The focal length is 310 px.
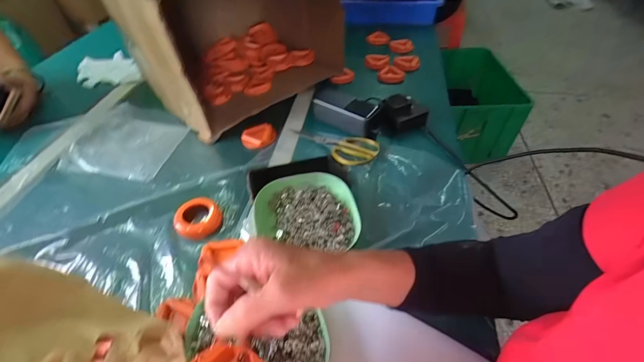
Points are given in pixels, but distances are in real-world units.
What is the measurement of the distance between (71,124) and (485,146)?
1.745 meters

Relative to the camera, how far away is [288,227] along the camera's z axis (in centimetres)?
44.3

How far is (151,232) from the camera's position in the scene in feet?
1.556

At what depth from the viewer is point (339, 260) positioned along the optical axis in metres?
0.251

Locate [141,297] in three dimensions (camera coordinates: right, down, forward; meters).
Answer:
(-0.237, 0.153, 0.406)

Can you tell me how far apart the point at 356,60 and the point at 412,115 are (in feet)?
1.179

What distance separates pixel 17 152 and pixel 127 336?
47.5 centimetres

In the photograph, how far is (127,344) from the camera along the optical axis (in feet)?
0.844

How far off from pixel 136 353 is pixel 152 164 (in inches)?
15.87

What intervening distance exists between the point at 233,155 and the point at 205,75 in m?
0.244

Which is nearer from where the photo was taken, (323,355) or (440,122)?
(323,355)

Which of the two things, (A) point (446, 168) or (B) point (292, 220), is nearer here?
(B) point (292, 220)

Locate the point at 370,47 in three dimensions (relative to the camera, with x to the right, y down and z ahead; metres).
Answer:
(0.142, -0.388, 0.900)

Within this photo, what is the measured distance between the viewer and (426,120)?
0.623m

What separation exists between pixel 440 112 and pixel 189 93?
1143 mm

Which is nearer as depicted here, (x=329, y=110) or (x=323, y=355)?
(x=323, y=355)

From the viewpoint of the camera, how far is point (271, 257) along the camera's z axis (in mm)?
235

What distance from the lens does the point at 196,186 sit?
0.528m

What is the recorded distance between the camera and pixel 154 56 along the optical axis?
557 mm

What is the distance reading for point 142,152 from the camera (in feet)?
1.969

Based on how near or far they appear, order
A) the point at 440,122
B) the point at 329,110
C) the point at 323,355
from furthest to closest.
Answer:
the point at 440,122 → the point at 329,110 → the point at 323,355

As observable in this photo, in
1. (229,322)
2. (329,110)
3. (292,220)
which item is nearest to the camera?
(229,322)

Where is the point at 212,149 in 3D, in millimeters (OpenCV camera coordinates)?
(-213, -62, 602)
